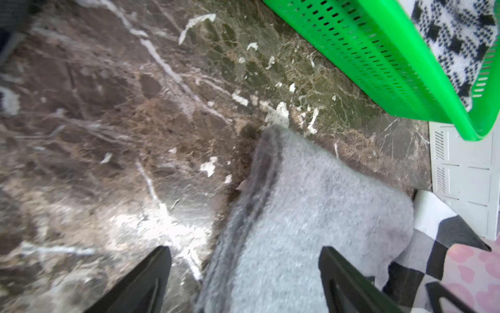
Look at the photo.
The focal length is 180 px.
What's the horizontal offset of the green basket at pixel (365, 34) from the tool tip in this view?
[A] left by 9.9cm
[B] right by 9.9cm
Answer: [B] right by 9.9cm
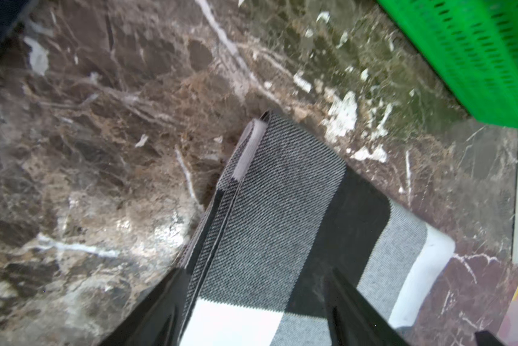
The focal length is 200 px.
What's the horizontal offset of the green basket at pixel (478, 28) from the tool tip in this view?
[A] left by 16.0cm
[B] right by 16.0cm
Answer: [B] right by 16.0cm
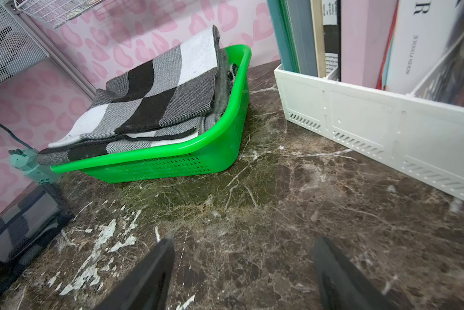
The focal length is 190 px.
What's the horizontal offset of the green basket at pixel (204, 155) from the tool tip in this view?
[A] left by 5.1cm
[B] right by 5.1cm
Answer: [A] left by 5.1cm
